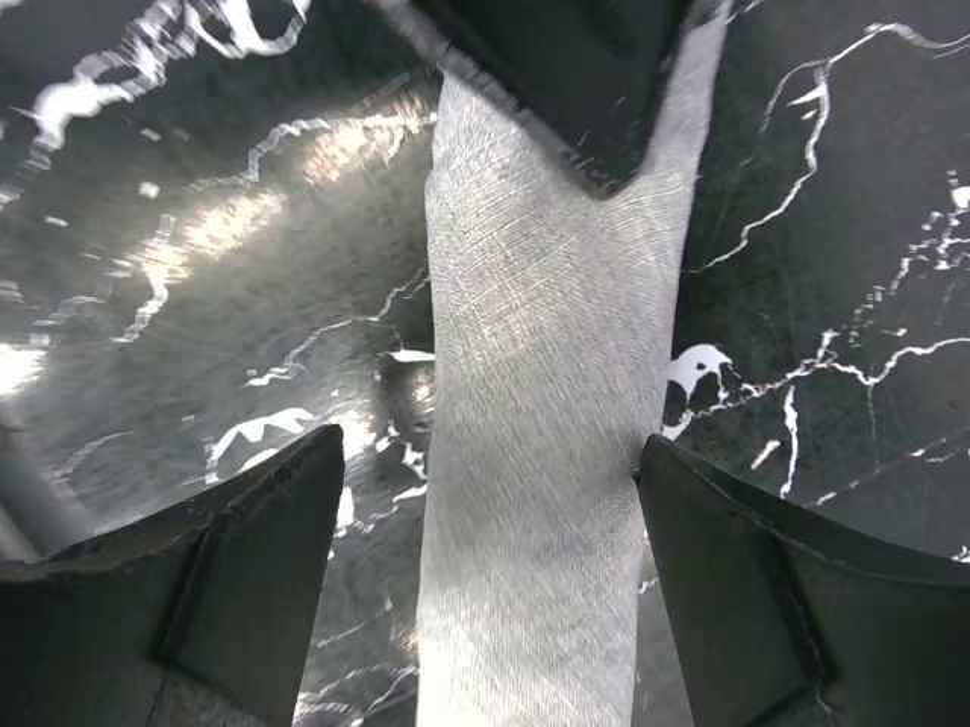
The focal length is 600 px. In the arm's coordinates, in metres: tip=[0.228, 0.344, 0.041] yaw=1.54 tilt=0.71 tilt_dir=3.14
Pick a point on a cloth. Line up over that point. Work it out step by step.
Cloth: at (553, 279)
Where the gripper would land: (484, 447)
Gap right in the image ≈ 0.017 m
Gap up in the image ≈ 0.042 m
Image right, in the arm's axes = (cos(yaw), sin(yaw)) = (cos(1.54), sin(1.54)) = (0.031, 1.000)
Image up, in the arm's axes = (-sin(yaw), cos(yaw)) = (-1.000, 0.031)
Move = gap right × image right + gap up × image up = 0.017 × (0.031, 1.000) + 0.042 × (-1.000, 0.031) = (-0.041, 0.018) m
New position = tip + move = (0.228, 0.344) + (-0.041, 0.018) = (0.187, 0.362) m
Length of the move = √((-0.041)² + 0.018²) = 0.045 m
Lined up before the move (within 0.02 m)? 0.045 ≥ 0.02, so no
